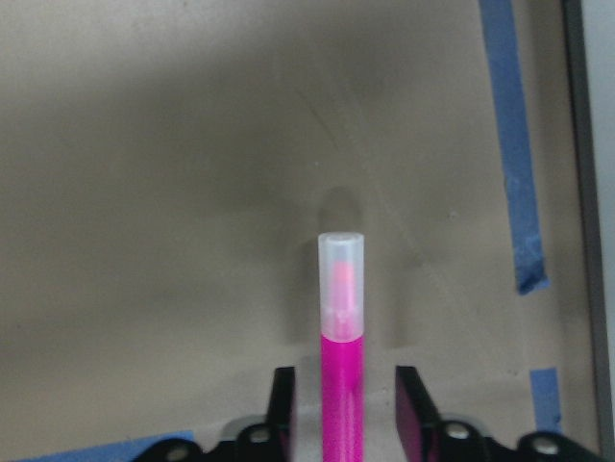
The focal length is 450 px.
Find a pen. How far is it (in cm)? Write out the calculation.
Position in the image: (340, 249)
Edge pixels: (321, 347), (362, 347)
Size in pixels = 362 − 321 = 41 px
Actual size ≈ 1.5 cm
Distance from the camera = focal length × actual size ÷ size in pixels = 450 × 1.5 ÷ 41 = 16.5 cm
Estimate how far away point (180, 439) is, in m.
0.106
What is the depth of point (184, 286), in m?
0.164
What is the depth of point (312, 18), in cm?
14.4
